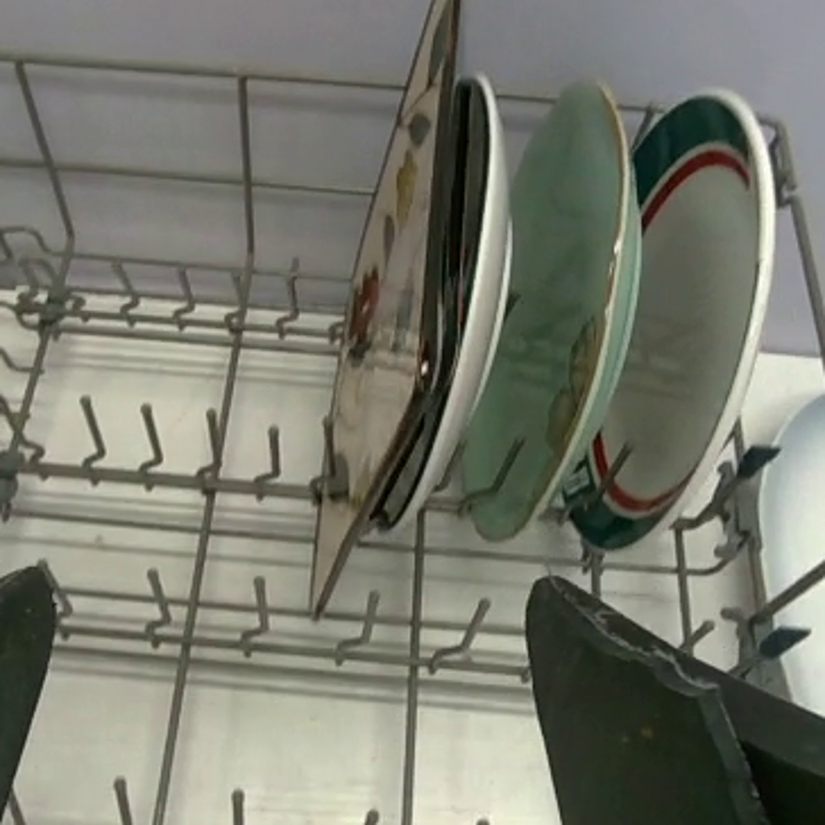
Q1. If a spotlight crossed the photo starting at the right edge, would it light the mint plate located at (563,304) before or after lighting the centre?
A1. before

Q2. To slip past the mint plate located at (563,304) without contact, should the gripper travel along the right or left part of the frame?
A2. left

